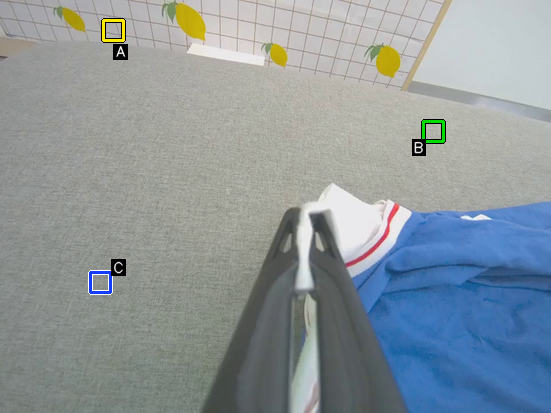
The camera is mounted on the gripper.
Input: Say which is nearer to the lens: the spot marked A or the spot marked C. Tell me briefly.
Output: The spot marked C sits closer.
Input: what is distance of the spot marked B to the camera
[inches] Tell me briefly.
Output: Estimated at 13.2 inches.
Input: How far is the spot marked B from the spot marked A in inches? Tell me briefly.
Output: Approximately 37.3 inches.
